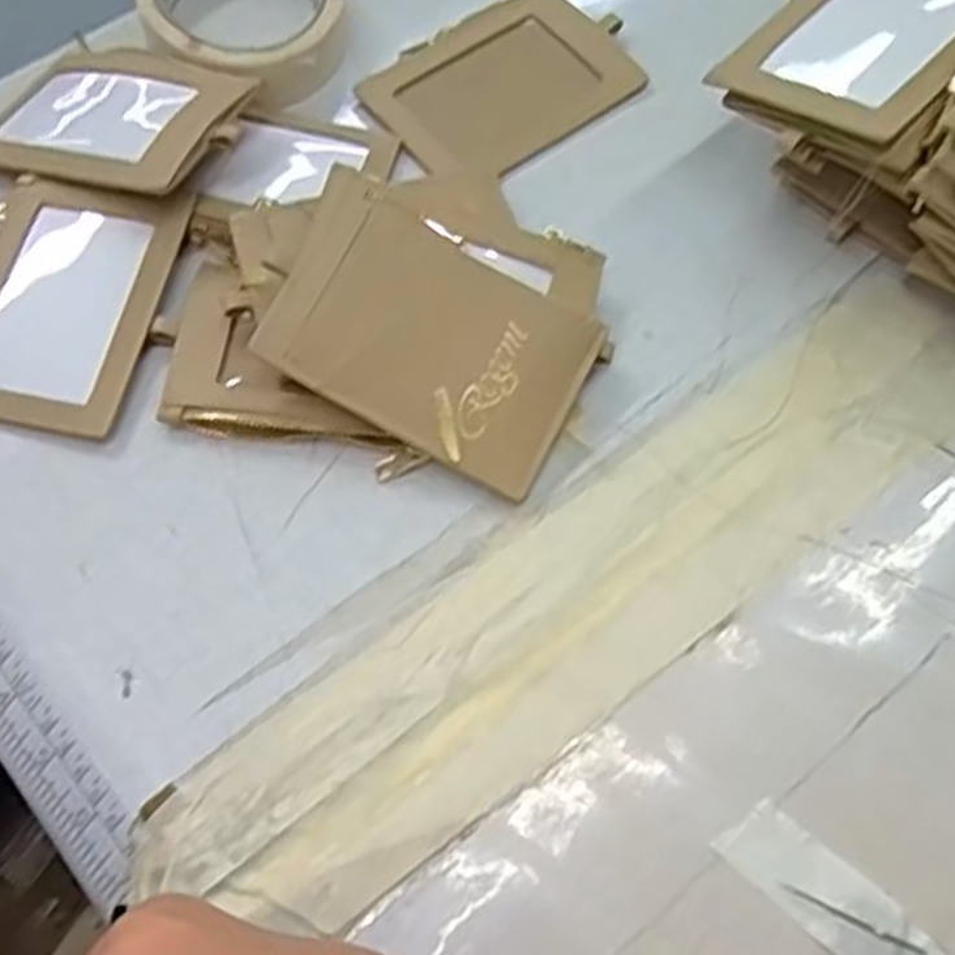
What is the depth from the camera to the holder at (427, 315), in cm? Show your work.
Edges: (296, 250), (580, 392)
Real size parallel to the image plane ≈ 11.3 cm
Apparent size = √((580 - 296)² + (392 - 250)²) = 318 px
Focal length ≈ 1020 px
Depth = focal length · real size / apparent size = 1020 · 11.3 / 318 = 36.2 cm
